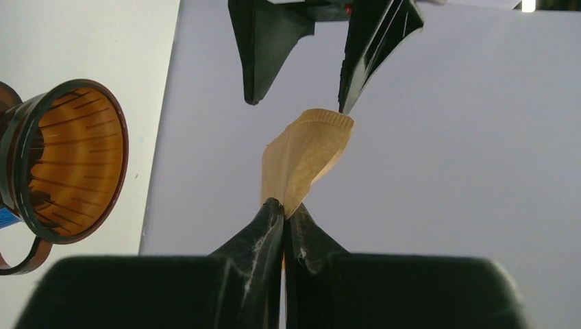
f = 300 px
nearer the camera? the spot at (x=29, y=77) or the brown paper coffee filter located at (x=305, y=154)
the brown paper coffee filter located at (x=305, y=154)
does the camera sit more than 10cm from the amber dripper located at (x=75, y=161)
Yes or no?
yes
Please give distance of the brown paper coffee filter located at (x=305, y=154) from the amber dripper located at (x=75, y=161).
19.7cm
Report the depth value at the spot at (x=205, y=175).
76.7cm
